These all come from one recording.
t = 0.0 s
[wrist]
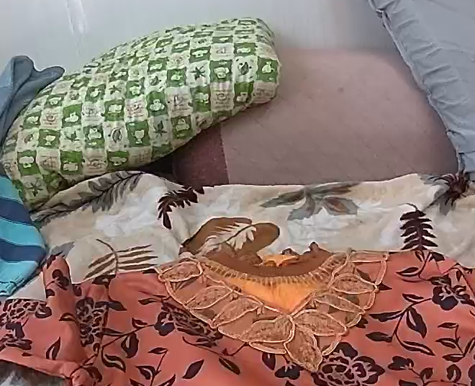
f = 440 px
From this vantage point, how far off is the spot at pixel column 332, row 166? Roughly 80.9 centimetres from the viewpoint.
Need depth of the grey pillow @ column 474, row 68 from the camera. The camera is 70.7 centimetres from the grey pillow @ column 474, row 68.
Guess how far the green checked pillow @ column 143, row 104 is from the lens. 72.2 centimetres, roughly.
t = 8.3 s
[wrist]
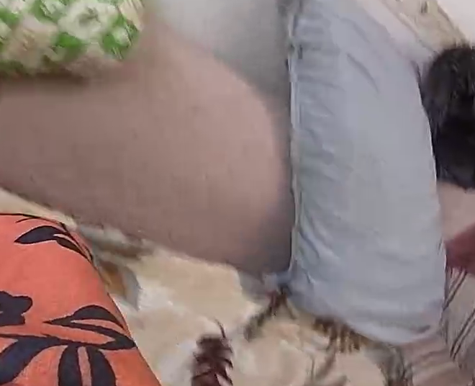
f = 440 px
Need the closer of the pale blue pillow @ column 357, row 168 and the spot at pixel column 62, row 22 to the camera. The spot at pixel column 62, row 22 is in front.
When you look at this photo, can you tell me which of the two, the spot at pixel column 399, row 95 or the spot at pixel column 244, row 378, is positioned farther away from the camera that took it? The spot at pixel column 399, row 95 is farther.
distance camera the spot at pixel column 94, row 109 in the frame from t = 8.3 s It's about 48.8 centimetres away.
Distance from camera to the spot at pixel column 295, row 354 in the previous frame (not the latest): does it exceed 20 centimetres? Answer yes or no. yes
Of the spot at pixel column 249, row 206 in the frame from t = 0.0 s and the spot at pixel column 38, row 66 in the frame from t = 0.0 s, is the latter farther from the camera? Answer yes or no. yes
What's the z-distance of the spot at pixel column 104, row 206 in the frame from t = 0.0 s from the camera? Depth: 71.7 centimetres.
